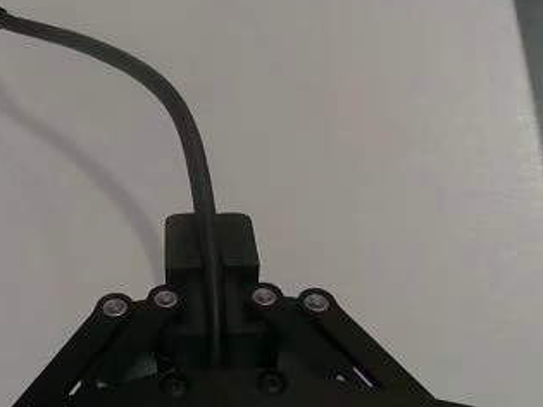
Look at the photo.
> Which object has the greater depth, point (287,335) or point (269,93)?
point (269,93)
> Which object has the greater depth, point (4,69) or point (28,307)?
point (4,69)
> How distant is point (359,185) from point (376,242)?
0.020 m
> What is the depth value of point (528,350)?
0.205 m
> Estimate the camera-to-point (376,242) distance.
0.220 m
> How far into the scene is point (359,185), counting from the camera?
0.228 m
